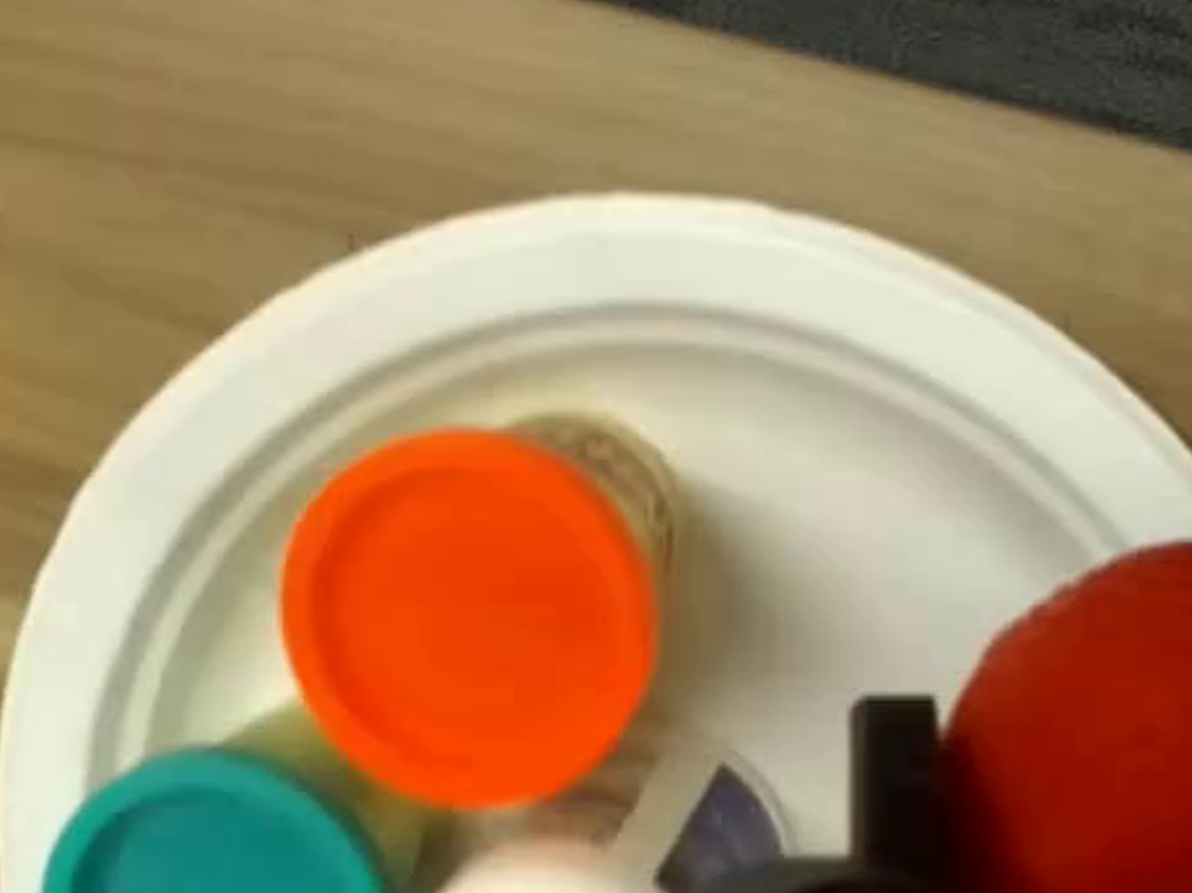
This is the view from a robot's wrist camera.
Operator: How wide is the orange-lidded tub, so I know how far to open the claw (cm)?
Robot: 5.1
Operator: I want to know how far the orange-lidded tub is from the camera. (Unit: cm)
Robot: 25.2
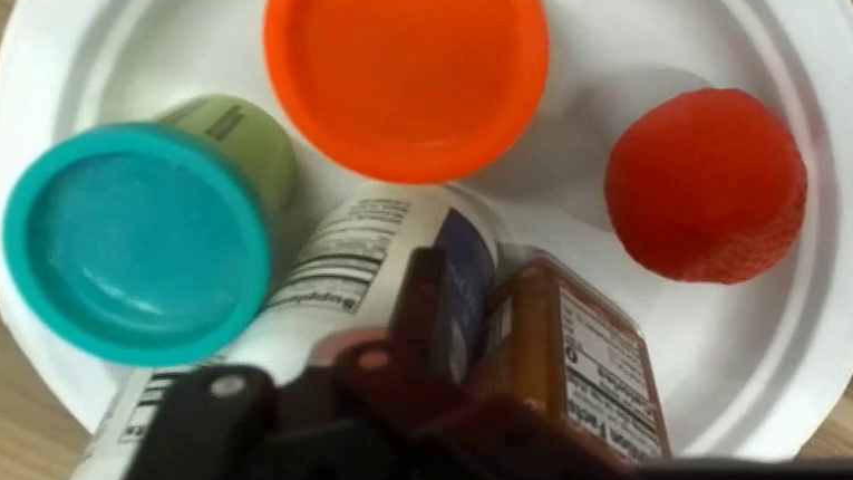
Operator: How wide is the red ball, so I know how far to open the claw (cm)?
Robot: 4.4
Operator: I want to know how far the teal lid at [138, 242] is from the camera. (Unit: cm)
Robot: 16.1
